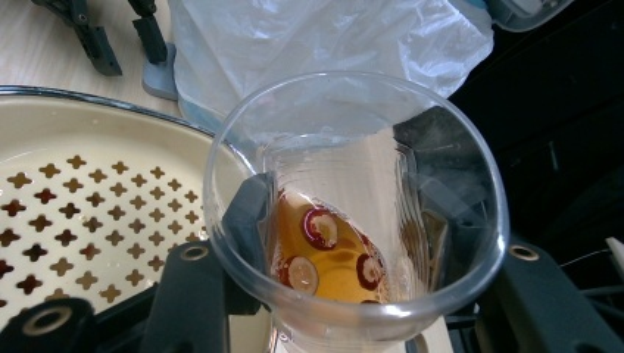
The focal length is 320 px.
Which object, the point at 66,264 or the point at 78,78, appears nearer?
the point at 66,264

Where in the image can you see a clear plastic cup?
[353,214]

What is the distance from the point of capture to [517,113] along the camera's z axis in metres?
1.416

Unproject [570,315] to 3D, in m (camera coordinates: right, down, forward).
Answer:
(0.044, 0.024, 0.054)

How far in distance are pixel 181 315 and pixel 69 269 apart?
0.377 feet

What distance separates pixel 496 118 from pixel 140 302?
1.694 metres

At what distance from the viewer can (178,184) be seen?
0.600 ft

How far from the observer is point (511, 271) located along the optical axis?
6.6 cm

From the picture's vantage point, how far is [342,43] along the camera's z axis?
8.25 inches

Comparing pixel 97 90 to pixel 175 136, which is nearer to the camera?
pixel 175 136

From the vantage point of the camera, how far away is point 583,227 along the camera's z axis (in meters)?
1.547

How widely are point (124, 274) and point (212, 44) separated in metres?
0.162

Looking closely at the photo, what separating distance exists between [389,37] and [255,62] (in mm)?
93

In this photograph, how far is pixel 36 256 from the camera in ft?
0.429

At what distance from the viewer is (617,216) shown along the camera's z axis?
142.8 cm

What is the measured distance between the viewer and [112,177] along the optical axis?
0.161 m

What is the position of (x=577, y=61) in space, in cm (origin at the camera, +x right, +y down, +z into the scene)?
(104.3, -45.2, 124.4)

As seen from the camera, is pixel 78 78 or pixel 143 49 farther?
pixel 143 49
